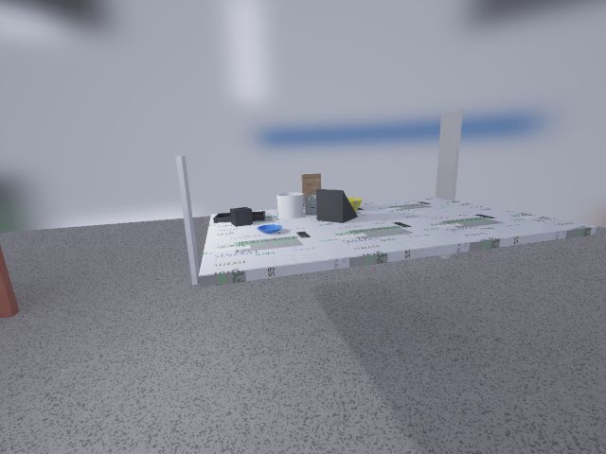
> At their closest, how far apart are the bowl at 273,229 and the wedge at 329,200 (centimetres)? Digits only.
19.6
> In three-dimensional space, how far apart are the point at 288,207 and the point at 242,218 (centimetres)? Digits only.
20.2
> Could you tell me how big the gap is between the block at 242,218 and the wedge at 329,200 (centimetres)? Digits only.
25.8
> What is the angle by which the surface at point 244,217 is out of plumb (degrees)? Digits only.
0
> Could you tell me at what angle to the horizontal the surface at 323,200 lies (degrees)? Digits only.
90
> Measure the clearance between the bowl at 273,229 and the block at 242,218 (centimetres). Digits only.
11.0
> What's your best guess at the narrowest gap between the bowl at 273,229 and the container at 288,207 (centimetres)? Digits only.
17.8
